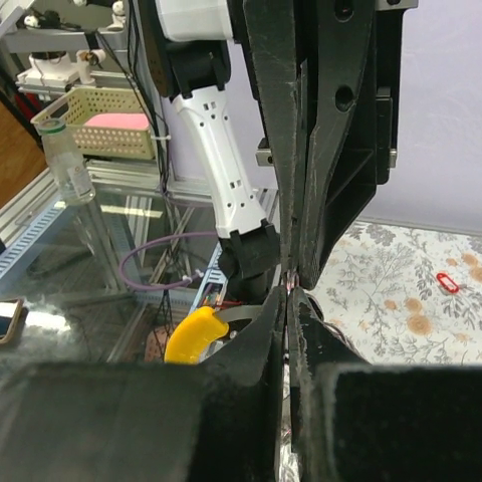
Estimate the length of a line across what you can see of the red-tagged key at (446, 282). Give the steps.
True span ≈ 4.5 cm
Opposite edges: (438, 273), (456, 292)
Span in the image = √((456 - 438)² + (292 - 273)²) = 26 px
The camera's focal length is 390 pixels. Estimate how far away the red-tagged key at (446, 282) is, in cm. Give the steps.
Depth = focal length × true span / span in the image = 390 × 4.5 / 26 = 67.5 cm
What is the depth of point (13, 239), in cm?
73.2
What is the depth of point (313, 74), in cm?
15.9
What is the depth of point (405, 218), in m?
0.88
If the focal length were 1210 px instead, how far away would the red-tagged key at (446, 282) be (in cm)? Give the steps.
Depth = focal length × true span / span in the image = 1210 × 4.5 / 26 = 209.4 cm
